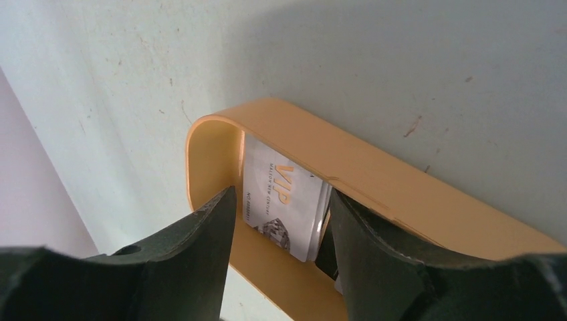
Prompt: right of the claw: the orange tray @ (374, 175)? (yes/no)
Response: Yes.

